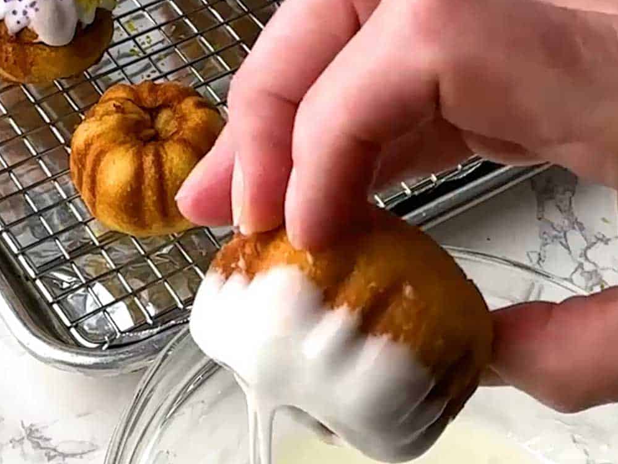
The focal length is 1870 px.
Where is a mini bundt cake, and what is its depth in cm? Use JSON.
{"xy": [348, 333], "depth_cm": 36.4}
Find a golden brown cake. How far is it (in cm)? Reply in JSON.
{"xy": [389, 293], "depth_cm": 36.5}
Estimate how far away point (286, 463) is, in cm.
49.2
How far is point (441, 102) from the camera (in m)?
0.349
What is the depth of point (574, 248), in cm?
54.6
